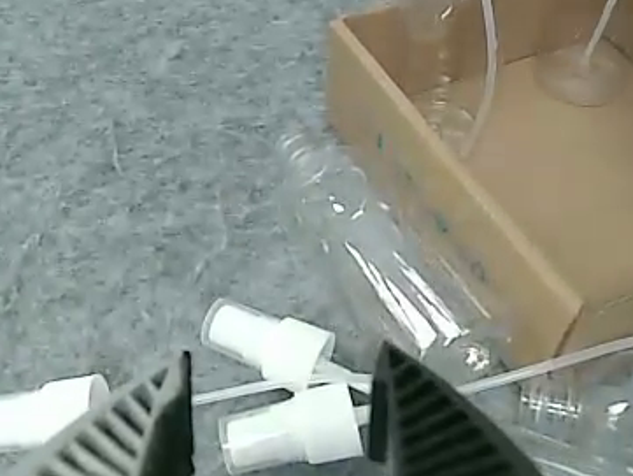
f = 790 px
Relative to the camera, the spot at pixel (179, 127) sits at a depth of 13.6 inches.
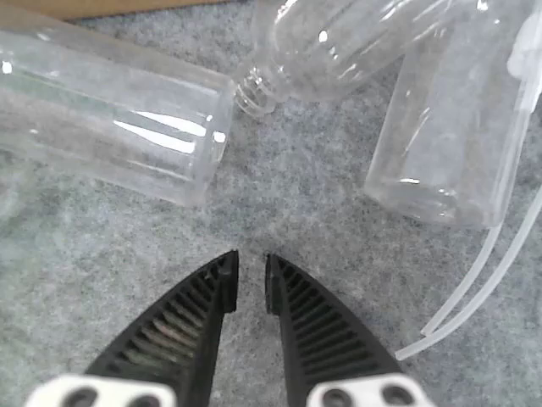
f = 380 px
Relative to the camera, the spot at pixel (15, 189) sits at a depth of 5.3 inches.
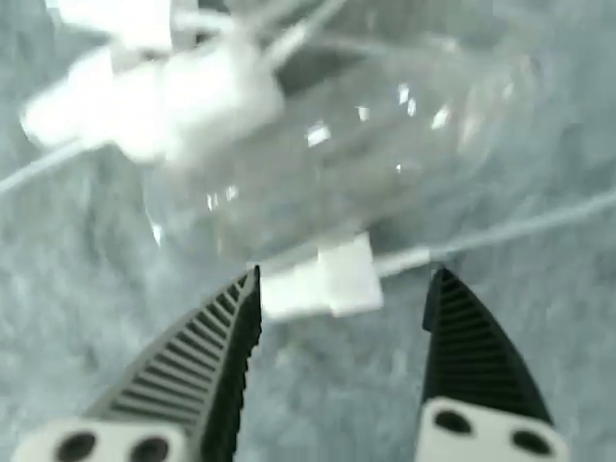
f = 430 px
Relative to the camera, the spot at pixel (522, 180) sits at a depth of 5.4 inches.
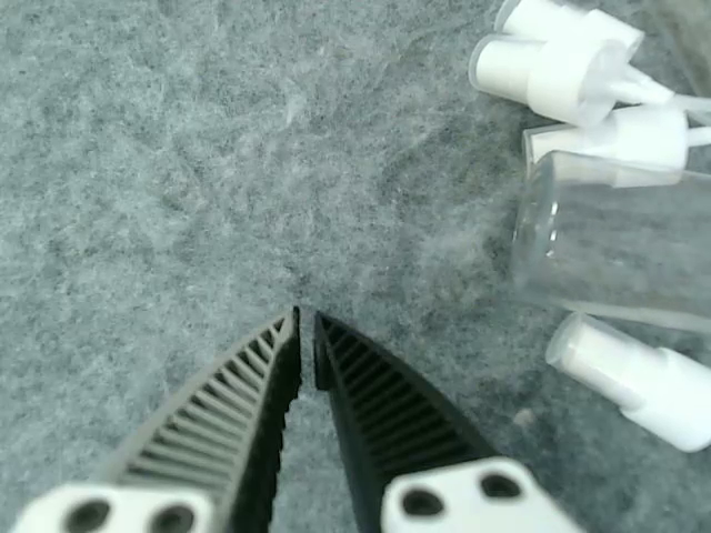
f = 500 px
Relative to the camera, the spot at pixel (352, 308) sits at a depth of 5.8 inches.
